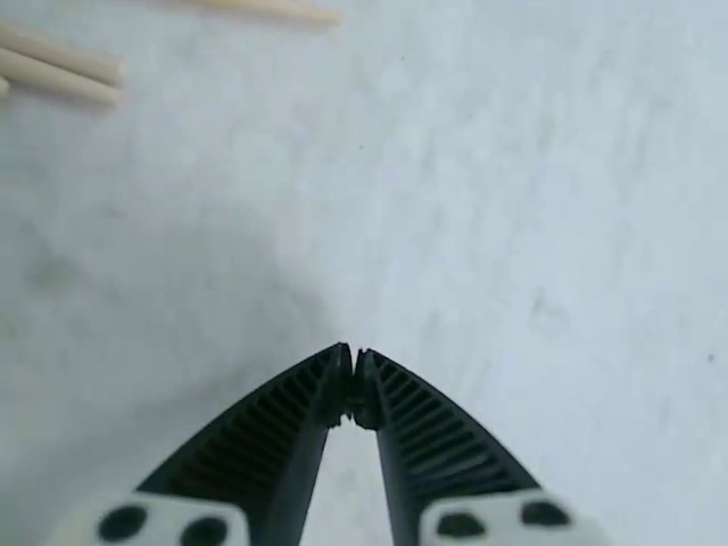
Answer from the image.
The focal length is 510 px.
(1) Now determine: pixel (344, 261) or pixel (461, 444), which is farther from the camera?
Solution: Pixel (344, 261) is the more distant one.
(2) Need depth of pixel (333, 350) from the camera.
Solution: I'd say 0.122 m.
(3) Between pixel (135, 518) and pixel (292, 370), which is further from where the shot was taken?
Solution: Probably pixel (292, 370).
(4) Camera-to-pixel (313, 44) range?
Solution: Somewhere near 0.135 m.
(5) Quick one: depth of pixel (526, 485)?
Solution: That's 0.082 m.
